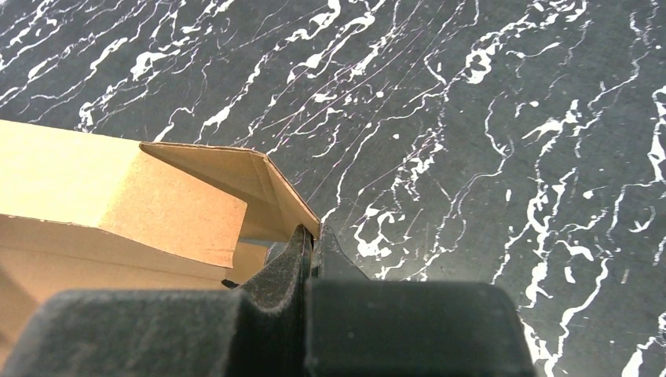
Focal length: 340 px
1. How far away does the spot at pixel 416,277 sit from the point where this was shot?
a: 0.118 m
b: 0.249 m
b
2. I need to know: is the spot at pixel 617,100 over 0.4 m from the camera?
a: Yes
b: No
b
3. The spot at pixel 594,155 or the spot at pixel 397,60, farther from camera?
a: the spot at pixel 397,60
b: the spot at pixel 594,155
a
